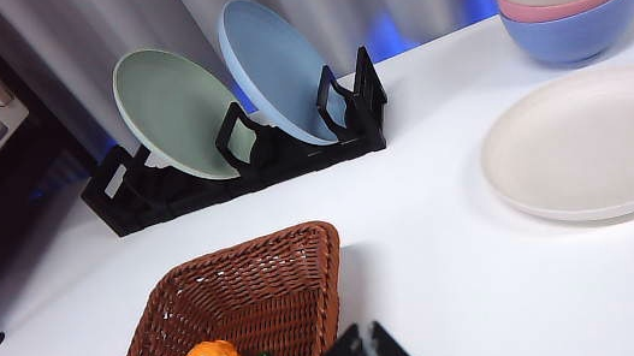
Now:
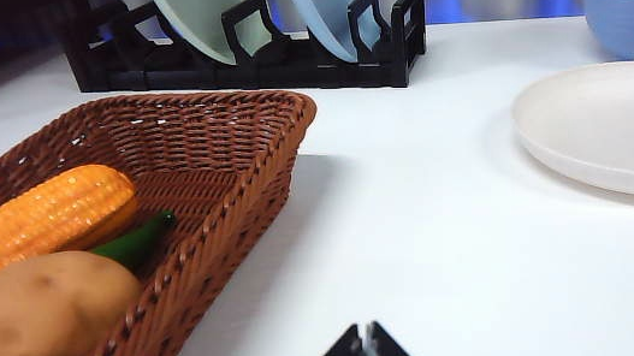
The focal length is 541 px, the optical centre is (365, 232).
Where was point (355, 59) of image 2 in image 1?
[336, 141]
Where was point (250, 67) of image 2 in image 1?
[252, 172]
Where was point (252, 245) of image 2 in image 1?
hidden
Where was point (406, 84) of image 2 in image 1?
[384, 145]
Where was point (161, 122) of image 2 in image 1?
[221, 273]
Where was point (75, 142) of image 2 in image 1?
[166, 316]
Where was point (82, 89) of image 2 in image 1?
[120, 235]
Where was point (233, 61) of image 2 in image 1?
[237, 174]
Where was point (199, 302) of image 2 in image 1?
out of view
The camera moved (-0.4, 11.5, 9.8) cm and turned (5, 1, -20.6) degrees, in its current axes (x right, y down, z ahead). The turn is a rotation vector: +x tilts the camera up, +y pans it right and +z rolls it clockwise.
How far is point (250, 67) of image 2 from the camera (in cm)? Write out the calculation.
Same point in image 1: (252, 172)
Lens distortion: small
Without the rotation = (252, 172) rotated by (-5, -1, 20.6) degrees = (263, 181)
Parallax in y = 181 - 67 = 114 px
Pixels from centre = 181 - 232 = -51 px
Depth = (focal length · move down - pixels from centre · move ahead) / parallax = (541 · 11.5 - (-51) · 9.8) / 114 = (6221.5 - (-499.8)) / 114 = 6721.3 / 114 = 59.0 cm
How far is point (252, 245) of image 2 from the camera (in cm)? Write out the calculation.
Same point in image 1: hidden, so can't triangulate
Depth by eye ≈ 34.5 cm
